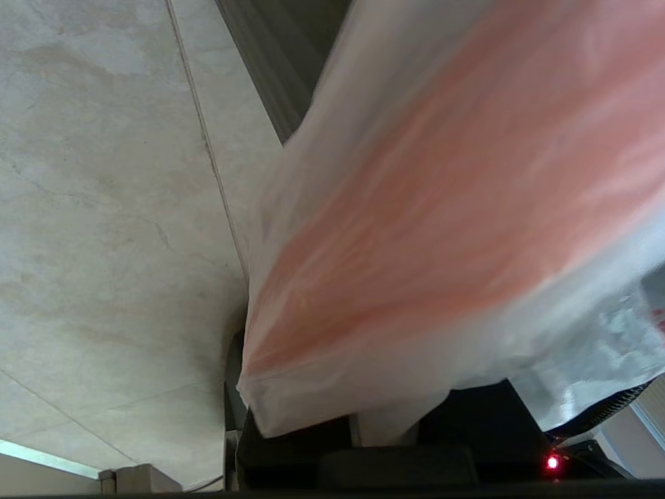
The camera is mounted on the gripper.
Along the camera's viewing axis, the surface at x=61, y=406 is 24.5 inches out.
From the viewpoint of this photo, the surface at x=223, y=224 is 18.3 inches away.
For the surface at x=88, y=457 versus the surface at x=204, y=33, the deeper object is the surface at x=88, y=457.
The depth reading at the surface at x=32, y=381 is 21.8 inches.
